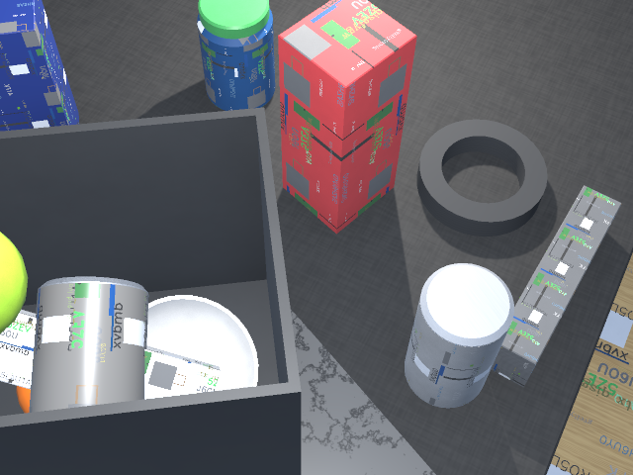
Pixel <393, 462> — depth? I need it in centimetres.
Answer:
67.5 centimeters
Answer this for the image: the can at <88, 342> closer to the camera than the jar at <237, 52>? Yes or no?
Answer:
Yes
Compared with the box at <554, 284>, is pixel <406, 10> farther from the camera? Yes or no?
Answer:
Yes
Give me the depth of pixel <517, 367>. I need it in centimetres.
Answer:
69.0 centimeters
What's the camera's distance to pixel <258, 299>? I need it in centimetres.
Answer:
74.5 centimeters
